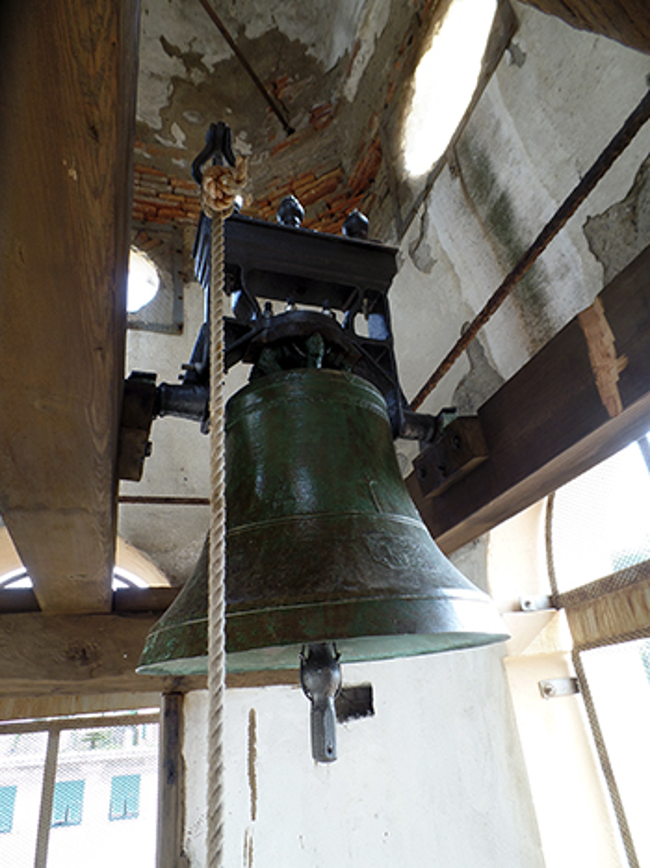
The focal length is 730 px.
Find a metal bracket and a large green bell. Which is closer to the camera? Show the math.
Metal bracket: at (136, 424), depth ≈ 182.8 cm
Large green bell: at (320, 541), depth ≈ 149.7 cm
Comparison: 149.7 < 182.8
Answer: large green bell
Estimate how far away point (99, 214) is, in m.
1.27
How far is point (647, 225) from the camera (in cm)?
221.3
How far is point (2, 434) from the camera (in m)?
1.64
